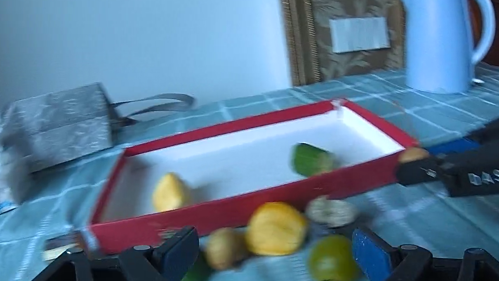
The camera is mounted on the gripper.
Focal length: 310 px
Planning a pinch grasp on the yellow fruit chunk at (276, 227): how wide is it (millimetres)? Roughly is fine. Format: JSON
Answer:
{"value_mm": 44}
The pale blue electric kettle at (443, 56) and the yellow fruit chunk at (276, 227): which is further from the camera? Format: JSON
Answer:
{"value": "pale blue electric kettle"}
